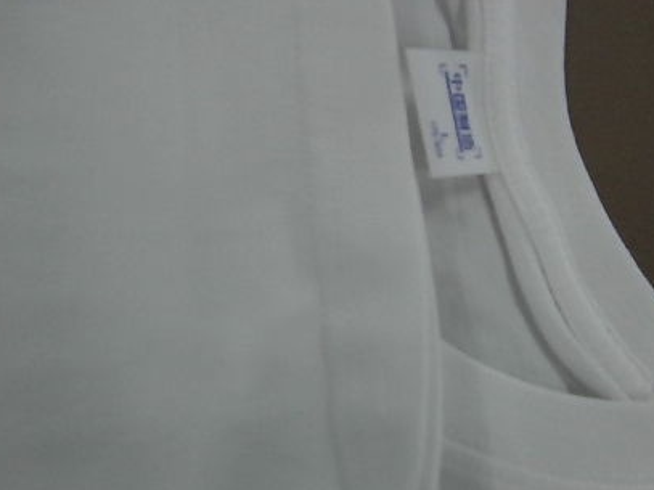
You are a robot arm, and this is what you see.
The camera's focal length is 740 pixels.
Looking at this photo, what's the depth of the spot at (543, 453)? Report lengths in mm.
Answer: Estimated at 174 mm.
Estimate how far from the lens the spot at (601, 10) is. Report lengths in mm.
Answer: Depth: 205 mm.
I'd like the distance from the camera to the spot at (354, 412). Report lengths in mm.
Answer: It's roughly 161 mm from the lens.
How far does the camera sit from the spot at (622, 410)? Report lengths in mm.
Answer: The depth is 180 mm.
What's the camera's distance to the spot at (484, 179)? Report lengths in mm.
Answer: The depth is 184 mm.
How much distance lies between the spot at (354, 412) and the spot at (484, 179), point to point? Report lengths in mm.
Answer: Just about 67 mm.
i need the depth for the spot at (66, 16)
Report lengths in mm.
Answer: Looks like 158 mm.
